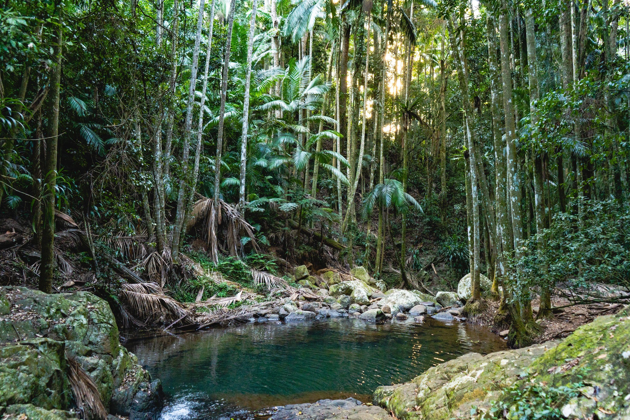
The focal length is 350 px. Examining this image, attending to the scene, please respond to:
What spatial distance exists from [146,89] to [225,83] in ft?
22.1

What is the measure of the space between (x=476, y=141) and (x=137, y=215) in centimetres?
968

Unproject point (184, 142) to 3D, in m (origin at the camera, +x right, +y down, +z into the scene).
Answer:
(-4.06, -2.11, 10.88)

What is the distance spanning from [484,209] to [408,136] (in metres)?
13.3

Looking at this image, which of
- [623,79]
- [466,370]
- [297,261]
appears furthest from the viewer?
[297,261]

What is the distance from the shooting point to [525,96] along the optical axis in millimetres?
12114

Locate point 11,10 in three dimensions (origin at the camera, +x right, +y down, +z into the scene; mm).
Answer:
(-2850, -1872, 3275)

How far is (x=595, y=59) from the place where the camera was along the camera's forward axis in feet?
42.7

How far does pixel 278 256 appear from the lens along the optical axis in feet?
50.3

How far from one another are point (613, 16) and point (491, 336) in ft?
27.5

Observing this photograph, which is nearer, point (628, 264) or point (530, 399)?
point (530, 399)

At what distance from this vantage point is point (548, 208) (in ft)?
31.0

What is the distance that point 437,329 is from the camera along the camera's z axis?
1029 cm

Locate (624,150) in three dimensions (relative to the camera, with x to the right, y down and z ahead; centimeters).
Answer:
(554, -107, 630)

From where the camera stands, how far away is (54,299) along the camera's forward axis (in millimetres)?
4340

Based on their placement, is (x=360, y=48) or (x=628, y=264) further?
(x=360, y=48)

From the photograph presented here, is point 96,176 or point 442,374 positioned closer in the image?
point 442,374

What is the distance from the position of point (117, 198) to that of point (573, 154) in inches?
534

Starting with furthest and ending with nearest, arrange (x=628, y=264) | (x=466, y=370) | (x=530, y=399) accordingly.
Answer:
1. (x=628, y=264)
2. (x=466, y=370)
3. (x=530, y=399)

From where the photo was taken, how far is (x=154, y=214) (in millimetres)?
10157

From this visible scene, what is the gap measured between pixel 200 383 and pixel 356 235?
14401mm

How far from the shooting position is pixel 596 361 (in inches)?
99.8

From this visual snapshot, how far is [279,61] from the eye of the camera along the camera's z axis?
69.2 feet
